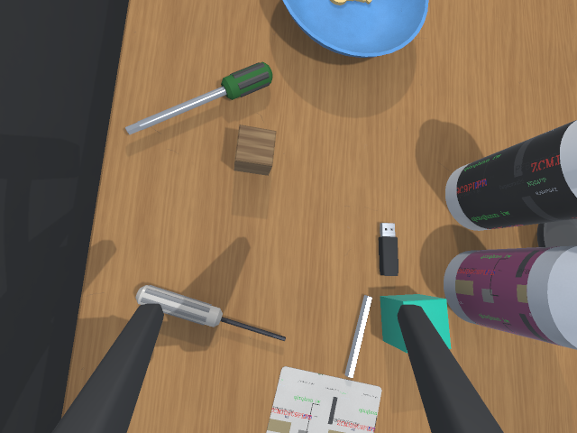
Operator: How far from the camera would you say the spot at pixel [96, 98] is? Give it in cm.
Robot: 61.8
Operator: how far away is the bottle @ [517, 291] from the camera in this shot
Give it in cm.
Robot: 20.7
Operator: What is the Euclidean distance between the screwdriver @ [191, 309] and the cube @ [429, 306]? Give it in cm.
Robot: 17.6
